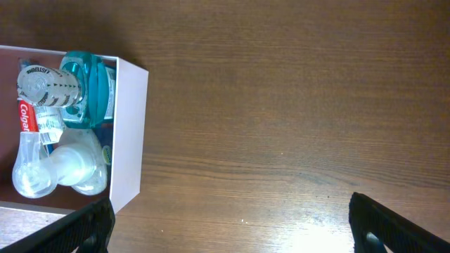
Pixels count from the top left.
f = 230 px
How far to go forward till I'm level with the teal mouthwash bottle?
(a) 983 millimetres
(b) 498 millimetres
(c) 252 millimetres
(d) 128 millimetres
d
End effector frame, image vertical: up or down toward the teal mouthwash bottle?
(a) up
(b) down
a
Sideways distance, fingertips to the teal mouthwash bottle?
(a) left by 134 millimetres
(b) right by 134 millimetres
a
